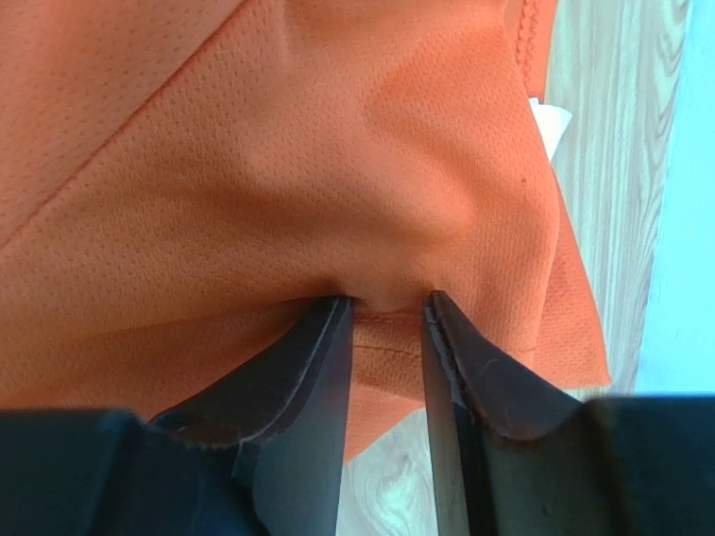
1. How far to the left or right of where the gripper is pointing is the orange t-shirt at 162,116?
left 1.4 inches
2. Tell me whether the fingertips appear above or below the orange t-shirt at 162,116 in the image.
below
